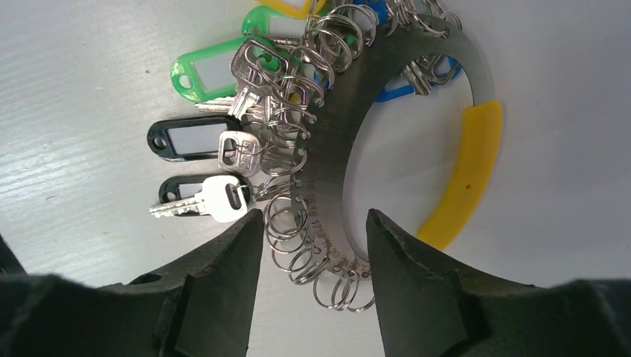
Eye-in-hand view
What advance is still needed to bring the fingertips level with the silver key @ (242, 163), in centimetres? 2.7
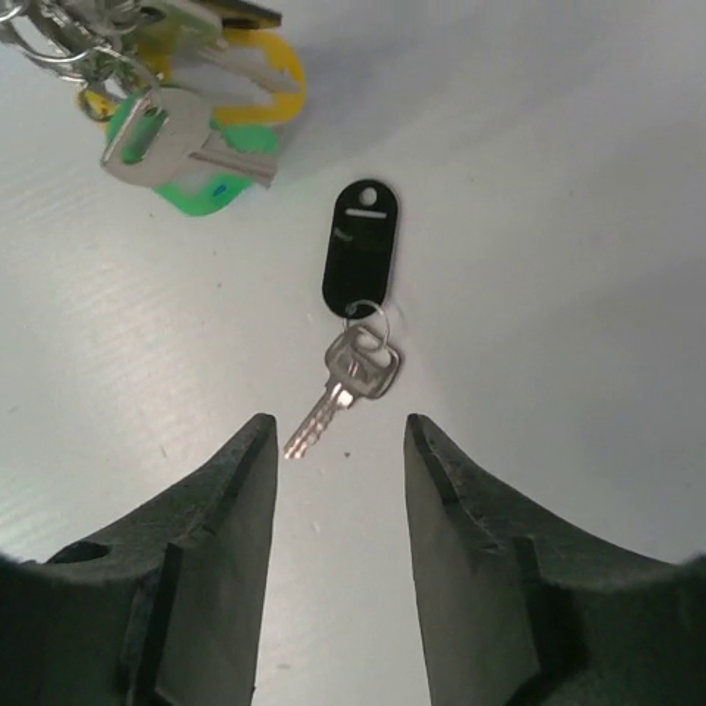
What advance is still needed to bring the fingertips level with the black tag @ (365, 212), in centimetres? 9.3
